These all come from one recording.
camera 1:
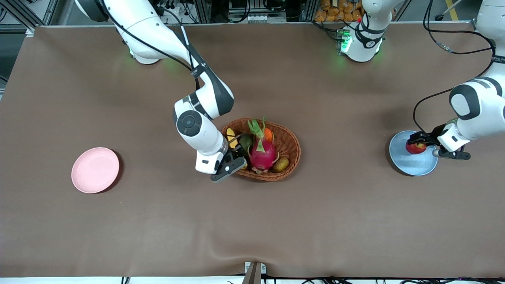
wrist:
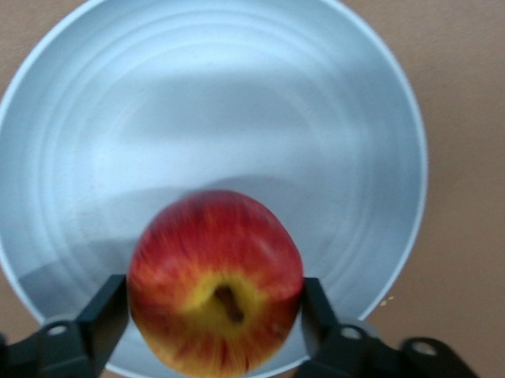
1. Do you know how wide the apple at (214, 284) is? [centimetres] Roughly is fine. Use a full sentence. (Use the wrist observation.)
Edge to edge, the apple at (214, 284) spans 6 cm.
